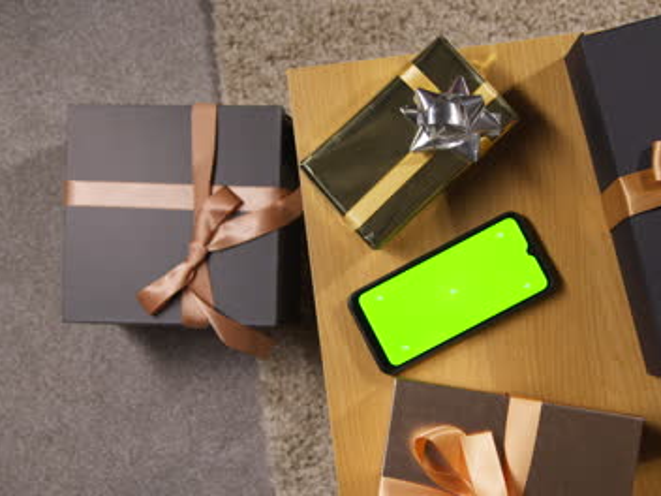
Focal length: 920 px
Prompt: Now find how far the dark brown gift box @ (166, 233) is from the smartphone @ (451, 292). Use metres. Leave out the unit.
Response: 0.280

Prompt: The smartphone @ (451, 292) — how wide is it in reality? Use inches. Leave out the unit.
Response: 2.8

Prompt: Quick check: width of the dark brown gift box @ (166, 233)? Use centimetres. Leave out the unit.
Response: 20.2

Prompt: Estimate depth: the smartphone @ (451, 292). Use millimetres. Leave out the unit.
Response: 753

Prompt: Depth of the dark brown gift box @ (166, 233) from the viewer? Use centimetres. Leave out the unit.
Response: 86.1

